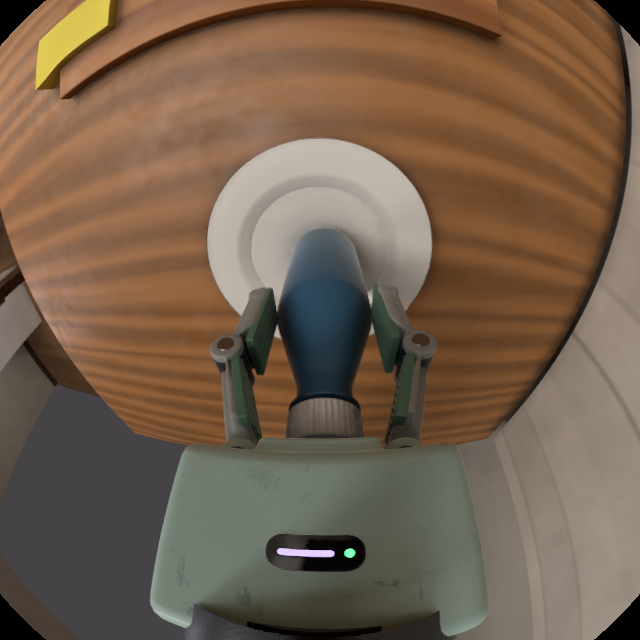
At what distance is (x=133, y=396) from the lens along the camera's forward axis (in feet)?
1.421

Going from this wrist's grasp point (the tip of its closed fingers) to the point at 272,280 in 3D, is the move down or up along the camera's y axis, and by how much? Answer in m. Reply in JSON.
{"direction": "up", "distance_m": 0.039}

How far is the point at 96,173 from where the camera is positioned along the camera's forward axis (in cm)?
17.2

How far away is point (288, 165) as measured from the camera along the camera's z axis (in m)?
0.180

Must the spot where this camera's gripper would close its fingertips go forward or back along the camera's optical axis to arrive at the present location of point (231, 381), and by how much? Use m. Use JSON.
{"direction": "back", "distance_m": 0.049}

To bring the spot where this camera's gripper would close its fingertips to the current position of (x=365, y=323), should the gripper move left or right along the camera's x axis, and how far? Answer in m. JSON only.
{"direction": "right", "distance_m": 0.023}

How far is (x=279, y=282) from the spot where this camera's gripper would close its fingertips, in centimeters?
13.6

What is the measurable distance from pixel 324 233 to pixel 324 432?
0.527 feet

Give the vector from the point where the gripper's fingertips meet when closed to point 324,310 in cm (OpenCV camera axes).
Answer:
(0.0, -0.3, -0.9)

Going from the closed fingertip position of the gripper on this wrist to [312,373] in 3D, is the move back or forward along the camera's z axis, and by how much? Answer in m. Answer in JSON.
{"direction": "back", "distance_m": 0.027}

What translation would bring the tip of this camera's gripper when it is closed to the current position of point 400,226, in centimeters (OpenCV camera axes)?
(7.1, -8.2, 7.5)

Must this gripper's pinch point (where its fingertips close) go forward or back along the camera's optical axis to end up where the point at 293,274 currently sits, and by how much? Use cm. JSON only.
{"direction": "forward", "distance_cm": 2.3}

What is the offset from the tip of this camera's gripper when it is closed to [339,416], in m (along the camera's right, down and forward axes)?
(0.005, 0.038, -0.047)

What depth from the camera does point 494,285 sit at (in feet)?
0.847

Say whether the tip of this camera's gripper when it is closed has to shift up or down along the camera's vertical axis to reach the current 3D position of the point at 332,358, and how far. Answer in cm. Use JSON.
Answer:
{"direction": "down", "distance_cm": 1.9}

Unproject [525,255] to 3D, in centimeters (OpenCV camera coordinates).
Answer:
(24.8, -7.8, 23.0)

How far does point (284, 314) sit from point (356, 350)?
4.5 cm

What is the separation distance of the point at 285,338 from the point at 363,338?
0.042 meters

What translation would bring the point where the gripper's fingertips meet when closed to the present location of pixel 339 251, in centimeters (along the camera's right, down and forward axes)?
(1.2, -4.6, 3.8)

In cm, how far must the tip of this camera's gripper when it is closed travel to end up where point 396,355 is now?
4.4
